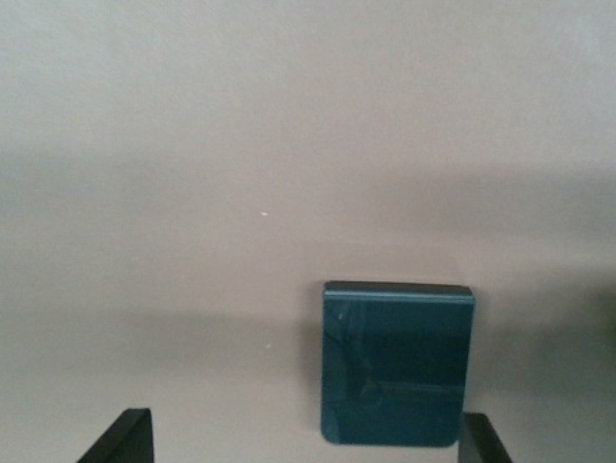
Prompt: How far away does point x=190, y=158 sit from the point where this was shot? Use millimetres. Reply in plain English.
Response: Point x=190, y=158 has a depth from the camera of 247 mm.

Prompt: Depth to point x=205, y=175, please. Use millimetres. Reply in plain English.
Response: Point x=205, y=175 is at a depth of 249 mm.

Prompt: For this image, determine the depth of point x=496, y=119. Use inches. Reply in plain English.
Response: In camera coordinates, point x=496, y=119 has a depth of 9.0 in.

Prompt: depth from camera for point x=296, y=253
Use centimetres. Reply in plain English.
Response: The distance from the camera to point x=296, y=253 is 25.5 cm.

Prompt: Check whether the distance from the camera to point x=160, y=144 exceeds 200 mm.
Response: yes

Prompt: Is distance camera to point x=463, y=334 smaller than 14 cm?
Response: no

